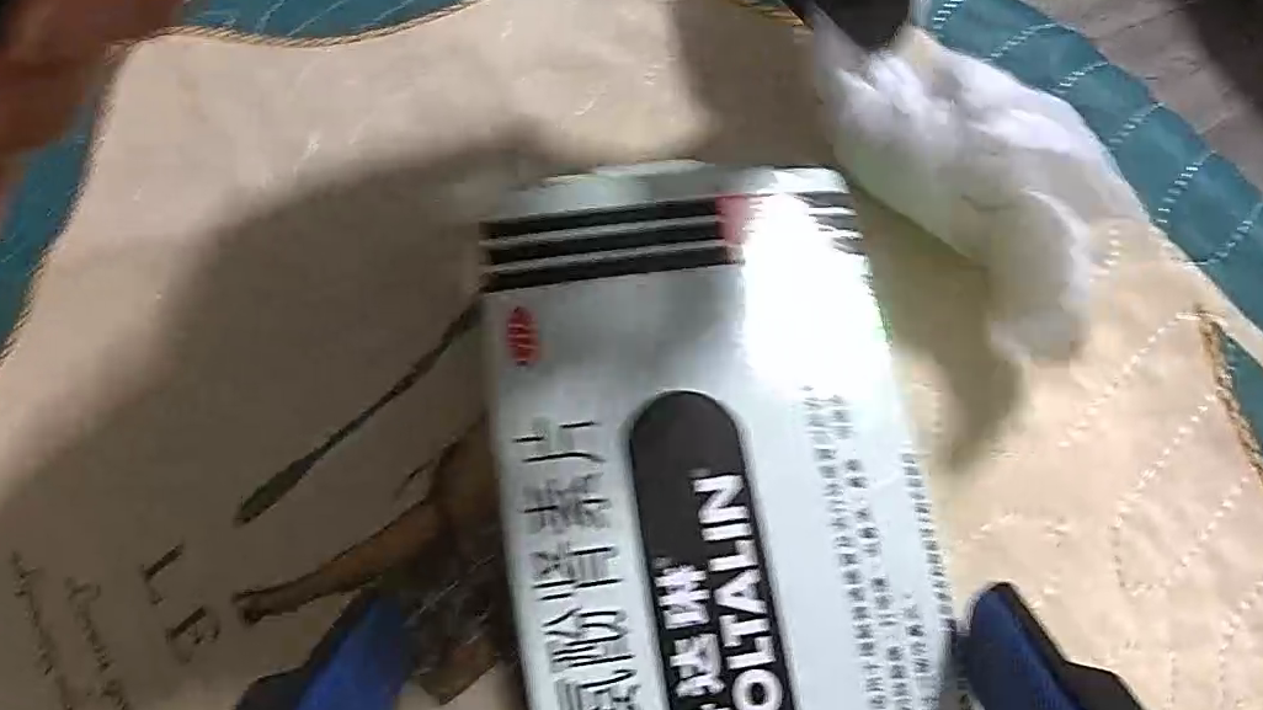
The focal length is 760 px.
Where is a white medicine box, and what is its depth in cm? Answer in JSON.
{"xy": [709, 554], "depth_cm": 11.4}
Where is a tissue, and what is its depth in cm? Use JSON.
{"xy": [980, 172], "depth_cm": 12.8}
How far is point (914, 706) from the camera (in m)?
0.105
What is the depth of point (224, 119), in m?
0.172
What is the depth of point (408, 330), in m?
0.150
